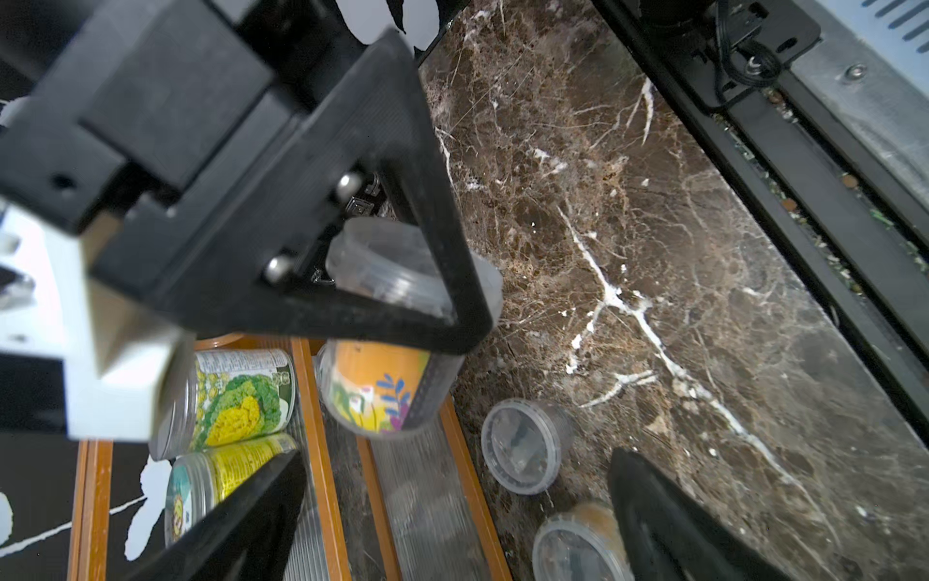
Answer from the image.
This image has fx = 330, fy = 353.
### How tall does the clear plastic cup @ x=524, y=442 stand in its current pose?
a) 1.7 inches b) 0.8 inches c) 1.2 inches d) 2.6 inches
d

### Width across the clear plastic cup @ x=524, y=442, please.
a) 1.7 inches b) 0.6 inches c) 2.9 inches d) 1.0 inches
c

